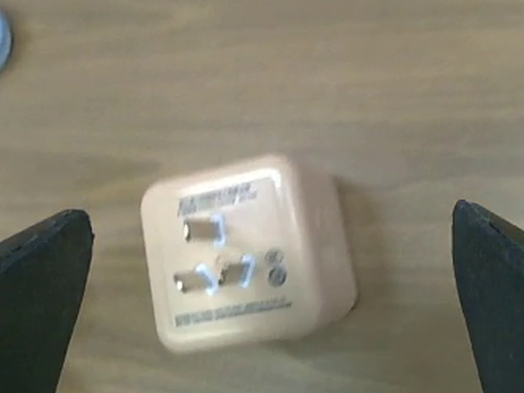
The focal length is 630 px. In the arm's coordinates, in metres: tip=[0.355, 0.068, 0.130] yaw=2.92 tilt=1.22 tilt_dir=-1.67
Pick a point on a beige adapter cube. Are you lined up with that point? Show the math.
Beige adapter cube: pixel (244, 238)
Where the gripper would land if it went straight down: (345, 260)
Gap right in the picture ≈ -0.026 m
Gap up in the picture ≈ 0.004 m
Picture right, in the arm's axes = (cos(yaw), sin(yaw)) = (cos(2.92), sin(2.92)) = (-0.976, 0.220)
Picture up, in the arm's axes = (-sin(yaw), cos(yaw)) = (-0.220, -0.976)
Move = gap right · picture right + gap up · picture up = -0.026 · (-0.976, 0.220) + 0.004 · (-0.220, -0.976) = (0.024, -0.010) m
New position = tip + move = (0.355, 0.068) + (0.024, -0.010) = (0.379, 0.058) m
Distance to move = √(0.024² + (-0.010)²) = 0.026 m
Lined up (within 0.02 m)? 0.026 ≥ 0.02, so no
